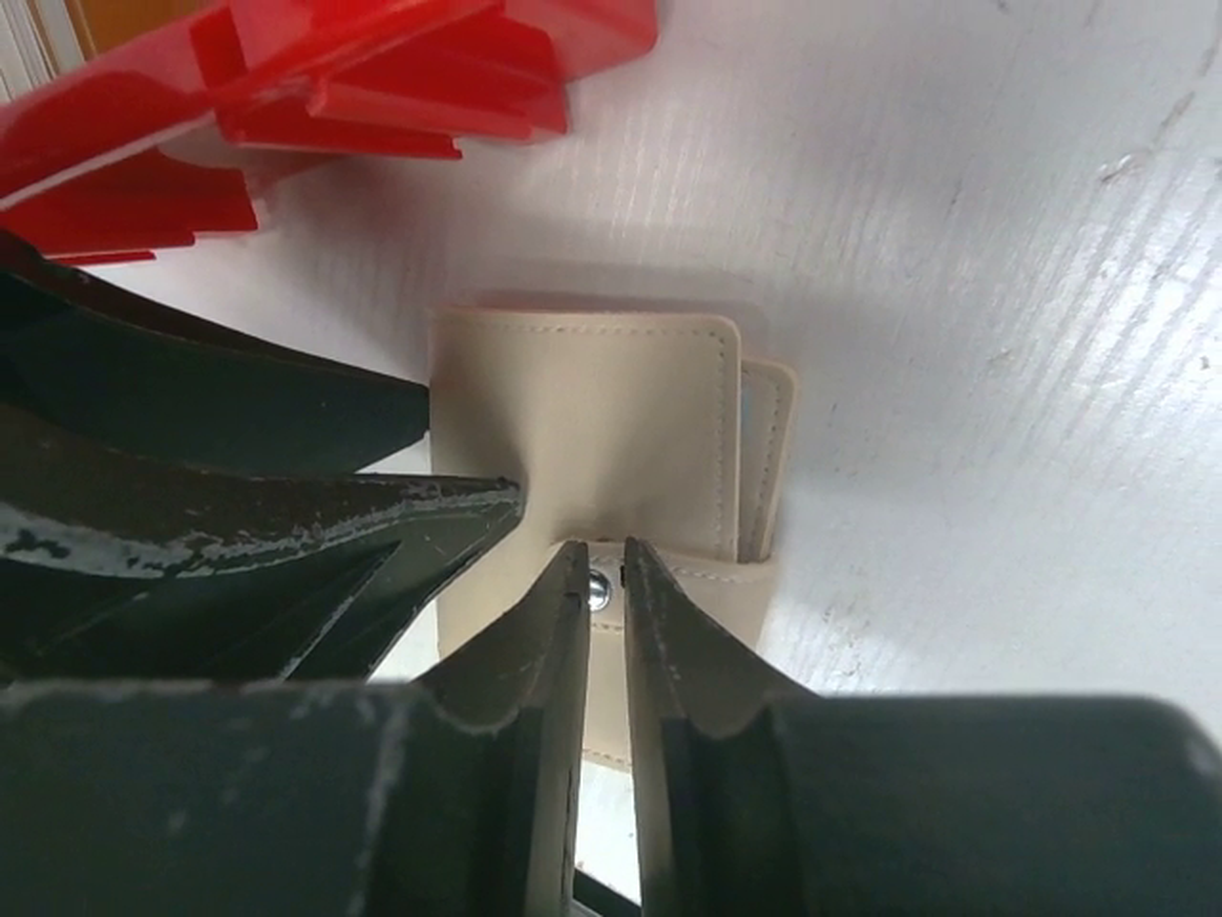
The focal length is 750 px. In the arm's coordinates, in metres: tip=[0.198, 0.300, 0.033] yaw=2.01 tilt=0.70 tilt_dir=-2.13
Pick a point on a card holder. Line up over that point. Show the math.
Card holder: at (634, 421)
Going straight down, the gripper lands at: (637, 516)
Offset right in the picture ≈ -0.001 m
Offset up in the picture ≈ 0.022 m
Picture right, in the arm's axes = (cos(yaw), sin(yaw)) = (cos(2.01), sin(2.01)) = (-0.425, 0.905)
Picture up, in the arm's axes = (-sin(yaw), cos(yaw)) = (-0.905, -0.425)
Move = offset right × picture right + offset up × picture up = -0.001 × (-0.425, 0.905) + 0.022 × (-0.905, -0.425) = (-0.019, -0.010) m
New position = tip + move = (0.198, 0.300) + (-0.019, -0.010) = (0.179, 0.290) m
Length of the move = √((-0.019)² + (-0.010)²) = 0.021 m
Lined up before the move (within 0.02 m)? 0.021 ≥ 0.02, so no
